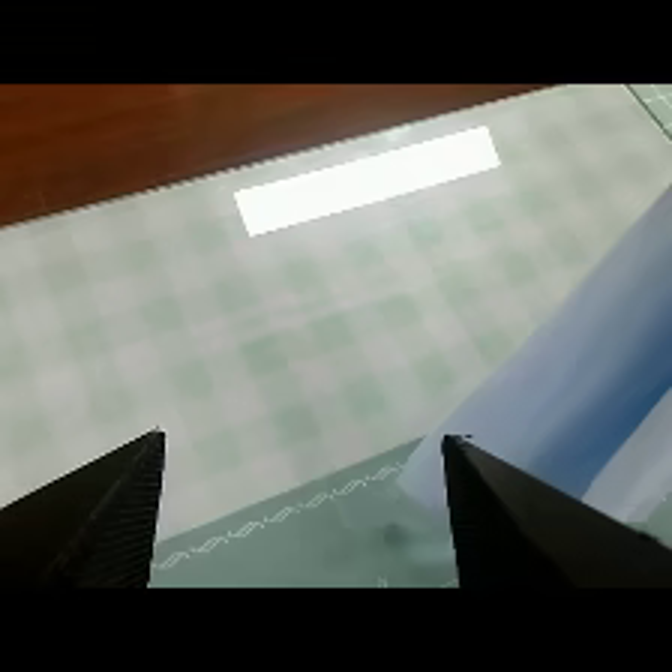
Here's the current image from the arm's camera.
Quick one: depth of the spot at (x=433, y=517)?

~0.665 metres

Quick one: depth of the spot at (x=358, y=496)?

~0.664 metres

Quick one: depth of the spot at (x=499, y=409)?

~0.723 metres

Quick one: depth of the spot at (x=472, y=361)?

~0.747 metres

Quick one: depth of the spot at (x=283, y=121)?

~0.856 metres

